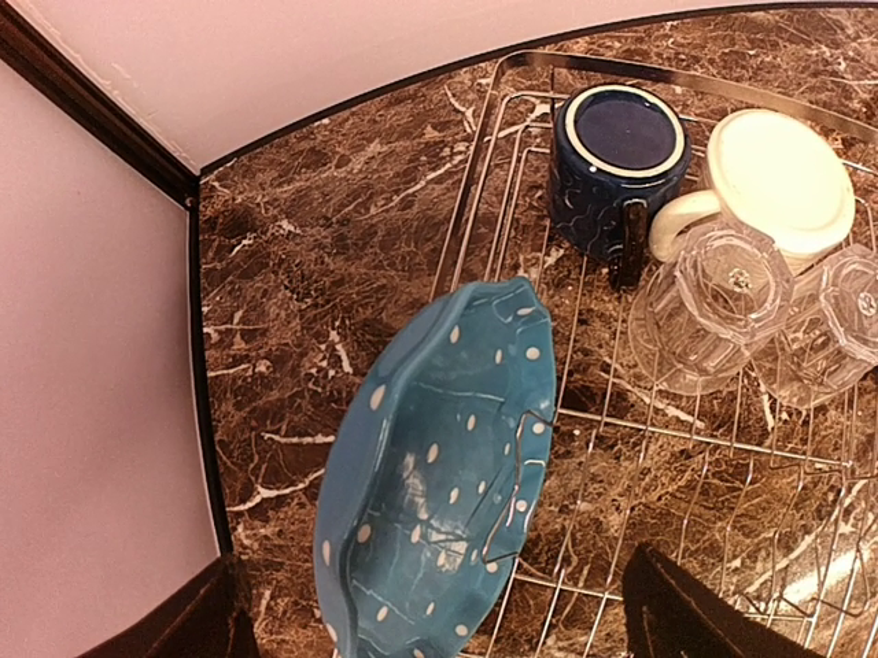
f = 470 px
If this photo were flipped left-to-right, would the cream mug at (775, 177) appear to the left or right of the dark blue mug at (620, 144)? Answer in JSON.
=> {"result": "left"}
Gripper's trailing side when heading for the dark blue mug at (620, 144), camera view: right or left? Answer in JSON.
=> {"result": "left"}
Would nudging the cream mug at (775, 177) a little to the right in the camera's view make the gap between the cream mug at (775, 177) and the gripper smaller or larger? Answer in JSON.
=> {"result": "larger"}
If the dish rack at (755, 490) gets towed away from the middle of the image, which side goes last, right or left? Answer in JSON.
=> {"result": "left"}
